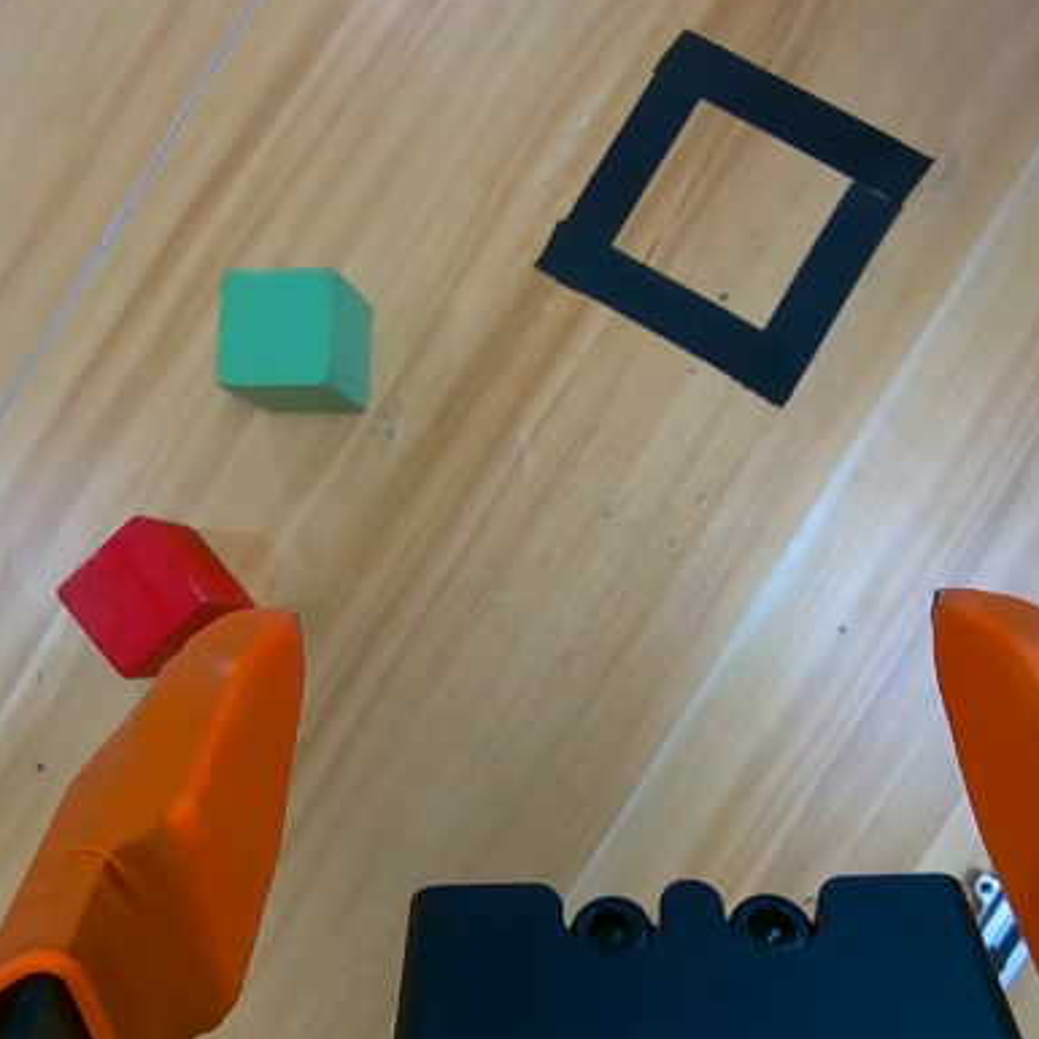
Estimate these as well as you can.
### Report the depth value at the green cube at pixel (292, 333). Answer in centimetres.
about 35.4 centimetres

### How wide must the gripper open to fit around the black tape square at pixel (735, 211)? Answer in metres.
about 0.101 metres

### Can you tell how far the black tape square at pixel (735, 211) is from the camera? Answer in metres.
about 0.376 metres

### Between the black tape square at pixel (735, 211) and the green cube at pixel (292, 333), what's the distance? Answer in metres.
about 0.160 metres

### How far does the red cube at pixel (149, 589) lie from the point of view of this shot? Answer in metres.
about 0.353 metres

